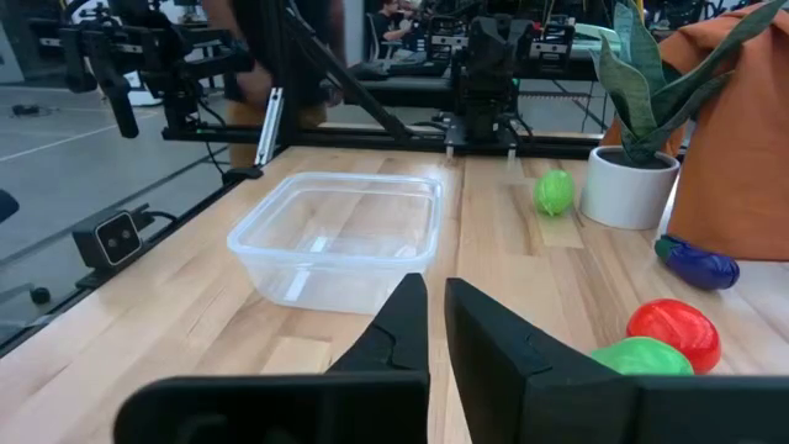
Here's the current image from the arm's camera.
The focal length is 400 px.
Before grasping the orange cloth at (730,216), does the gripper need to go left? No
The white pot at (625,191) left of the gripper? No
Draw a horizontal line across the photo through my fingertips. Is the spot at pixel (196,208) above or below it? Above
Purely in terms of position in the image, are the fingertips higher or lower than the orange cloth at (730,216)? Lower
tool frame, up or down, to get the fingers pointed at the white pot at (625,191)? Down
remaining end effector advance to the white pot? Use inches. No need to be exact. Roughly 14 inches
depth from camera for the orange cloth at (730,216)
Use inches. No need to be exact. Roughly 15 inches
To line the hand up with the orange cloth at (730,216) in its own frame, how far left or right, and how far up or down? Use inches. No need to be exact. 12 inches right, 3 inches down
